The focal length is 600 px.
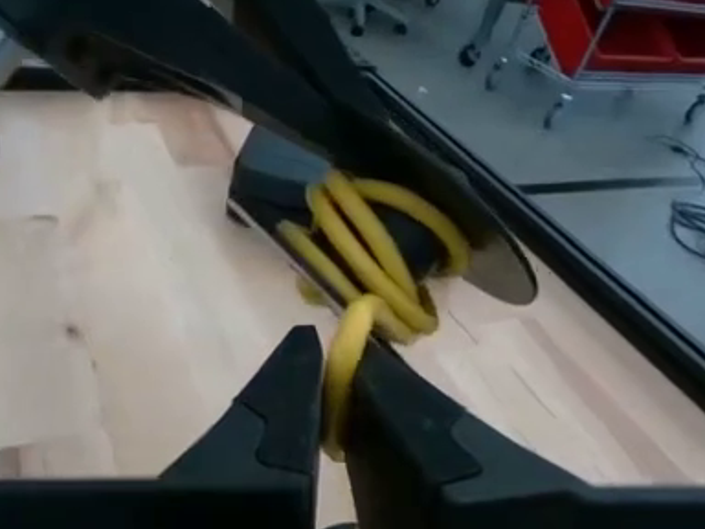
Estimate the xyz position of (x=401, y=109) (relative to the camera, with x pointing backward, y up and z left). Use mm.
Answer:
(-558, 144, -43)

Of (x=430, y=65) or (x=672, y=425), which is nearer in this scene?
(x=672, y=425)

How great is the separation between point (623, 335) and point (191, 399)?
275 mm

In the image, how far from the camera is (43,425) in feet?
0.758

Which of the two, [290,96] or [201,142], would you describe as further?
[201,142]

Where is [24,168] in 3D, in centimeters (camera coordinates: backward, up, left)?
(-35.9, 6.3, 21.3)

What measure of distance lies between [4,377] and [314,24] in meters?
0.211

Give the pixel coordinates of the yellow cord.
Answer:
(347, 327)

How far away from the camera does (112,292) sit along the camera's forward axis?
0.298 metres

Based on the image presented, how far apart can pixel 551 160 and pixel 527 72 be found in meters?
1.078

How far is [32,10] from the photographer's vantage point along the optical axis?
106 millimetres

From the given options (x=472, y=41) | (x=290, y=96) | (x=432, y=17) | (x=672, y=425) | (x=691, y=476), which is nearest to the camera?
(x=290, y=96)

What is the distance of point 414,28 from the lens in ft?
11.959

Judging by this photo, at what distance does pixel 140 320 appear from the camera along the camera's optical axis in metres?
0.290

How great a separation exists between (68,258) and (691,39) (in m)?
3.554

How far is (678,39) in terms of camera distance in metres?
3.114

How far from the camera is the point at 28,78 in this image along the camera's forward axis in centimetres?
42.9

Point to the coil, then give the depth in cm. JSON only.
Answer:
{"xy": [379, 241], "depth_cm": 12.9}

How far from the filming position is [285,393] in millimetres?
78
